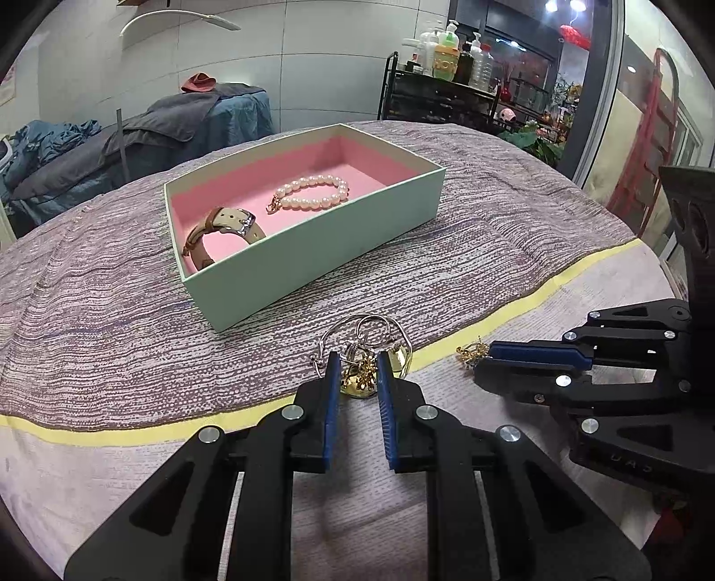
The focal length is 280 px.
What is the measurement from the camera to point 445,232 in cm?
21.8

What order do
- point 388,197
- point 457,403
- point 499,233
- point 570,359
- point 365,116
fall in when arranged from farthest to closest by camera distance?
point 365,116 > point 499,233 > point 388,197 > point 457,403 > point 570,359

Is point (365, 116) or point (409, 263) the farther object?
point (365, 116)

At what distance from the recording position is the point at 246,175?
0.785ft

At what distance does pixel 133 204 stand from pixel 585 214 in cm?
67.4

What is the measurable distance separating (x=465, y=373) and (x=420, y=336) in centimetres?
3.4

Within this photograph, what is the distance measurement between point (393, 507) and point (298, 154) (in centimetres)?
30.1

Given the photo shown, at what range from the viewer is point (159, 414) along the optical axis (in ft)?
0.37

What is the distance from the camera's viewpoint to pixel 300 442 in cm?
7.0

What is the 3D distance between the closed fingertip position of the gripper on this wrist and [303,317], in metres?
0.05

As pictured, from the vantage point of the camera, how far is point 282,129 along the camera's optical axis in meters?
1.19

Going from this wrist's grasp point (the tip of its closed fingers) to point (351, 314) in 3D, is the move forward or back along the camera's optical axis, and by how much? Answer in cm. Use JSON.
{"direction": "forward", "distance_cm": 3.3}

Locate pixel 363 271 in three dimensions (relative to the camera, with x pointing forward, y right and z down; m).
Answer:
(0.187, 0.005, -0.012)

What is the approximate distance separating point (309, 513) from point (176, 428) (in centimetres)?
8.2

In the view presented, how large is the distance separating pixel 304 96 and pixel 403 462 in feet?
4.64

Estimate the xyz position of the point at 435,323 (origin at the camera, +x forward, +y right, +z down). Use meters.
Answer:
(0.159, 0.047, 0.021)

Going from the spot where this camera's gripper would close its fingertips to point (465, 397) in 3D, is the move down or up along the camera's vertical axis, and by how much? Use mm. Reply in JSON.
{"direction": "down", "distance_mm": 21}

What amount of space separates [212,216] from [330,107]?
1.28 meters

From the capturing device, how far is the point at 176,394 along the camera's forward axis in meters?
0.12

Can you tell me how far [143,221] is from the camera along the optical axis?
0.23 metres

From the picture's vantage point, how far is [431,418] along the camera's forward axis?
0.08 metres

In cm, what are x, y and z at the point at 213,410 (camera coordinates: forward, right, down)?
(12.0, -7.5, 6.4)

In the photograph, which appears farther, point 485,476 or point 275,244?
point 275,244

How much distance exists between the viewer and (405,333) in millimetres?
153

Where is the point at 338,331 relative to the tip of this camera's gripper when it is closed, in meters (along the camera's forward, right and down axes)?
(0.026, -0.010, -0.010)

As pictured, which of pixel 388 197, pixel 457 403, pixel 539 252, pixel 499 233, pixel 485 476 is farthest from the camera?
pixel 499 233

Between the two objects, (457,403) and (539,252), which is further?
(539,252)
